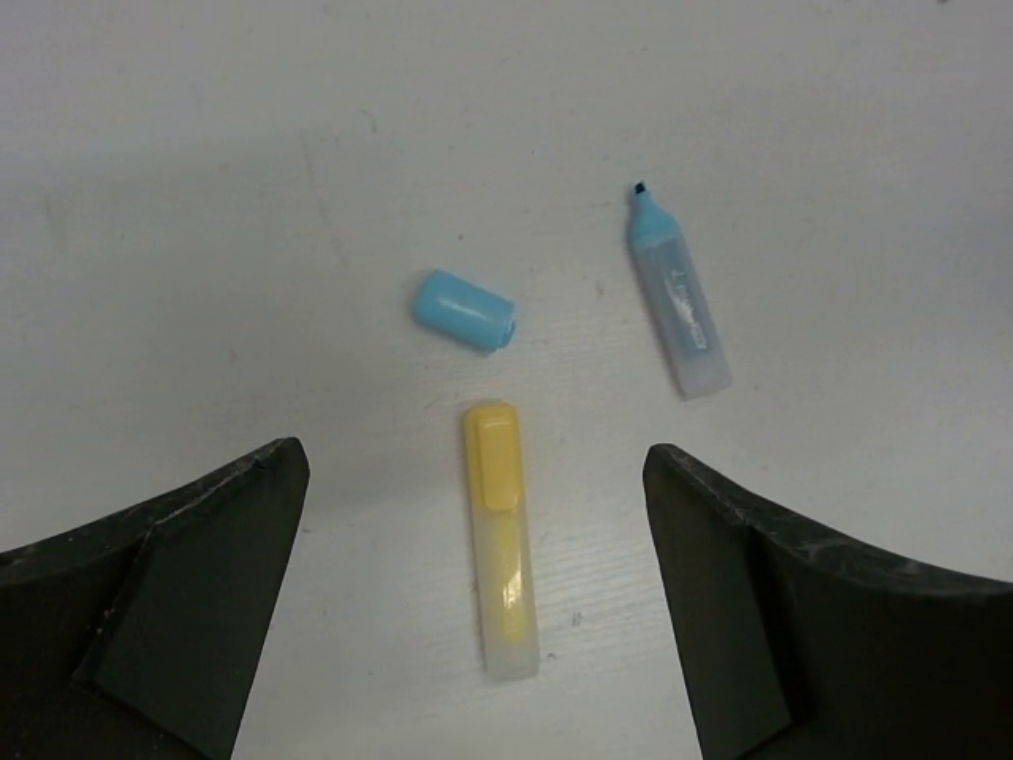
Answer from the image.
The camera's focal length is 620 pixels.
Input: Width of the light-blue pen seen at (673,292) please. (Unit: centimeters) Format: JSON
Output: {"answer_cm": 2.4}
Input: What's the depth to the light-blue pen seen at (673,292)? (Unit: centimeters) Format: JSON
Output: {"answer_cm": 28.3}
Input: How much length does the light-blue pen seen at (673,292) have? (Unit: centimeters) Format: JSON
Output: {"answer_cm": 10.2}
